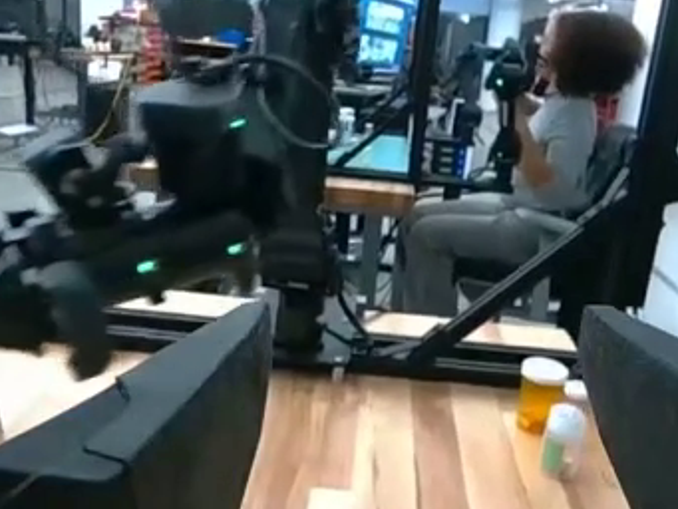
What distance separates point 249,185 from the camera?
15.52 inches

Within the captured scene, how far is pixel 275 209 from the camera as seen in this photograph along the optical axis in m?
0.415

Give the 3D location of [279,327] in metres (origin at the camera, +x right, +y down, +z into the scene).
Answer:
(-0.067, 0.082, 0.752)

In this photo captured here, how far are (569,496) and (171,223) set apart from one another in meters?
0.417

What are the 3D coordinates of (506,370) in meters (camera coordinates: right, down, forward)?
(0.194, 0.133, 0.738)

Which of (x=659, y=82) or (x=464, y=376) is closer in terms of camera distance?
(x=659, y=82)

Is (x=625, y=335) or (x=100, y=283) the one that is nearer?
(x=625, y=335)

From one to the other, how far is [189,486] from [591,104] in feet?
5.712

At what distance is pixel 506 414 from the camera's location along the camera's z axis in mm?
682

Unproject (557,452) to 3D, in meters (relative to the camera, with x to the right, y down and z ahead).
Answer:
(0.202, 0.181, 0.586)

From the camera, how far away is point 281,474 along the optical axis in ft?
1.863

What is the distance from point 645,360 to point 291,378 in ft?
2.172

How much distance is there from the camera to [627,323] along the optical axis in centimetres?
9.3

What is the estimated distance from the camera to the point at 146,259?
1.218 ft

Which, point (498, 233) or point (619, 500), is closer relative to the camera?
point (619, 500)

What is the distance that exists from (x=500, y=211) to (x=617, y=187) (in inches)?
43.93

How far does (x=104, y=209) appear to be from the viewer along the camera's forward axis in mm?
374

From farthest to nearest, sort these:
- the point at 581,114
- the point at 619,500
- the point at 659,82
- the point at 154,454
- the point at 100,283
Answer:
the point at 581,114
the point at 659,82
the point at 619,500
the point at 100,283
the point at 154,454

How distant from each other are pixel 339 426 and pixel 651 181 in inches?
16.08

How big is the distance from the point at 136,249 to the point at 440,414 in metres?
0.411

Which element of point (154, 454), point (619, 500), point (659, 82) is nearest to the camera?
point (154, 454)

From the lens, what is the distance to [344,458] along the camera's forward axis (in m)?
0.594

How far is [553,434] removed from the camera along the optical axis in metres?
0.584
